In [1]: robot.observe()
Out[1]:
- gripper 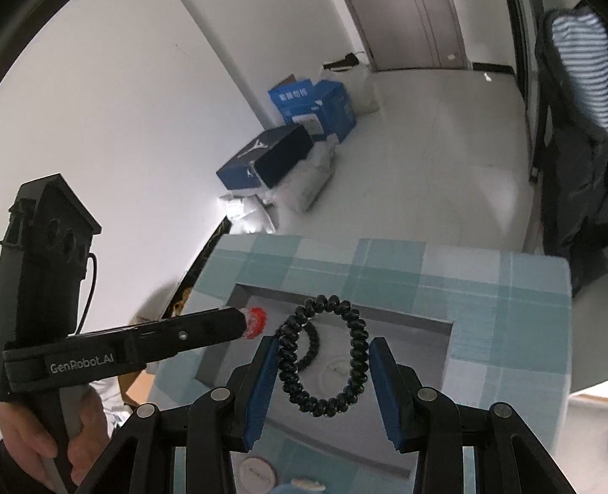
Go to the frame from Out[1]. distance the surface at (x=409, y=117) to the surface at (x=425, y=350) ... 1.374 m
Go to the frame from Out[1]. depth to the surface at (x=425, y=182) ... 0.877 m
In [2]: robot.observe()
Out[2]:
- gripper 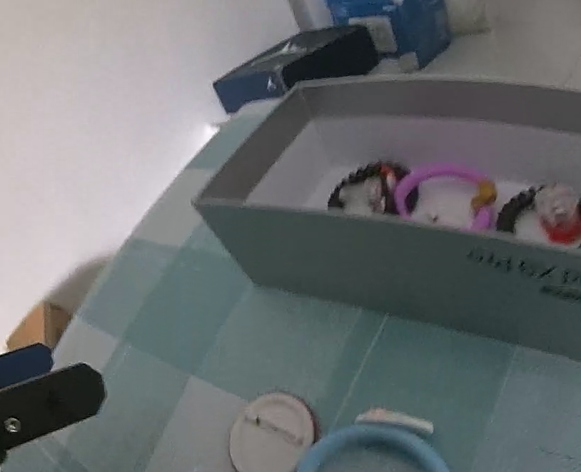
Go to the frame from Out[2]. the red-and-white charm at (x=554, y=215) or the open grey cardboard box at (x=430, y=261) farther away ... The red-and-white charm
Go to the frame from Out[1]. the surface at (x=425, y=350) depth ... 0.173 m
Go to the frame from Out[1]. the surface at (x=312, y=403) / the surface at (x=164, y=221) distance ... 1.007 m
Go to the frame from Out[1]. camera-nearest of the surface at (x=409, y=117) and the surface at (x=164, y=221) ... The surface at (x=164, y=221)
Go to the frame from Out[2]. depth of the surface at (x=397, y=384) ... 0.163 m
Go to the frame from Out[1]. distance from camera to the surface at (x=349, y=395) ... 0.104 m
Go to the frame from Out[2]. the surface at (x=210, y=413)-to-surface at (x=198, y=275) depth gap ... 0.071 m
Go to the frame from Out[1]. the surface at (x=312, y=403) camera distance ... 0.101 m
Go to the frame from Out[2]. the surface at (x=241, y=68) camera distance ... 1.108 m
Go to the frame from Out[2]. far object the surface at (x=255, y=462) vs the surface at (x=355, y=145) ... The surface at (x=355, y=145)
